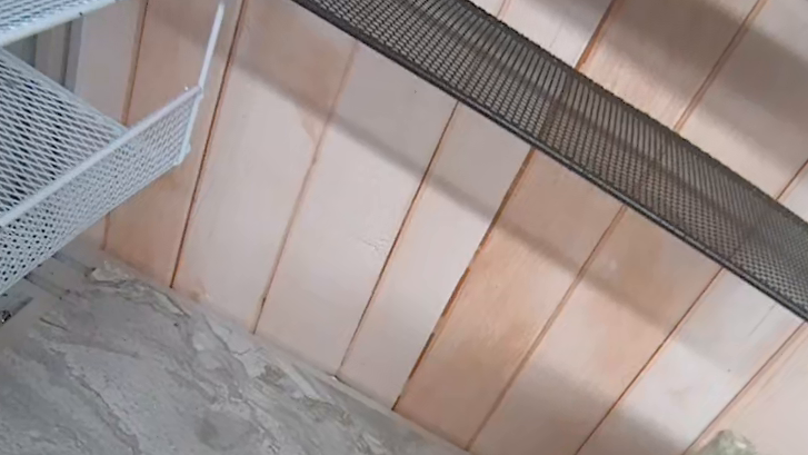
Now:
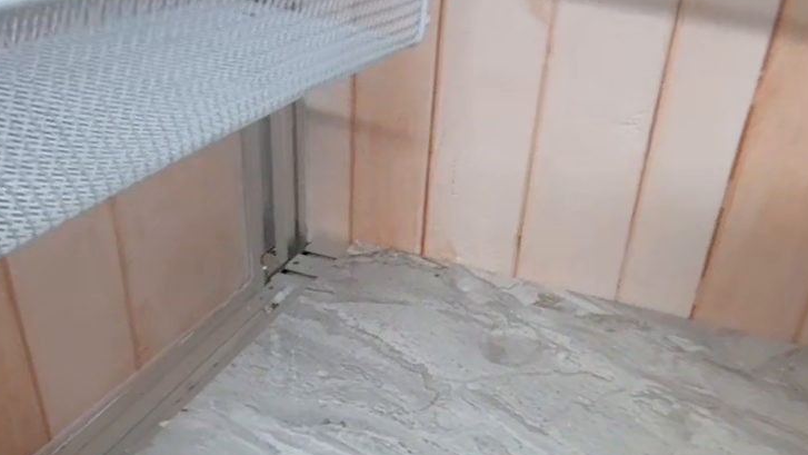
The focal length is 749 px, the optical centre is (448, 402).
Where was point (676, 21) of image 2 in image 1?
[421, 184]
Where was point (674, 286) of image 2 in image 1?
[386, 376]
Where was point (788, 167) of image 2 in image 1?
[485, 323]
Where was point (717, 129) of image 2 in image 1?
[438, 277]
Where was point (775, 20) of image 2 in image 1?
[494, 215]
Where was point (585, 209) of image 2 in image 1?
[323, 297]
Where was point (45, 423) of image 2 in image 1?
out of view
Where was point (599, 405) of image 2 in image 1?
out of view
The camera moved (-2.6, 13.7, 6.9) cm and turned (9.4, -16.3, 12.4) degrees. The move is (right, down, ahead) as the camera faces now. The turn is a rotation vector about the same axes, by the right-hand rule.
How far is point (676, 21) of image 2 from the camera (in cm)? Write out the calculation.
Same point in image 1: (421, 184)
Lens distortion: small, but non-square pixels can throw off triangulation
Estimated depth ≈ 40.9 cm
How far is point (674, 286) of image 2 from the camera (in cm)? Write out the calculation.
Same point in image 1: (386, 376)
Lens distortion: small
With the camera's turn undone = (386, 376) rotated by (-9.4, 16.3, -12.4) degrees = (610, 491)
Shift in y = 491 − 286 = 205 px
Pixels from centre = 491 − 402 = 89 px
Depth = (focal length × move down − pixels from centre × move ahead) ÷ shift = (749 × 13.7 − 89 × 6.9) ÷ 205 = (10261.3 − 614.1) ÷ 205 = 9647.2 ÷ 205 = 47.1 cm
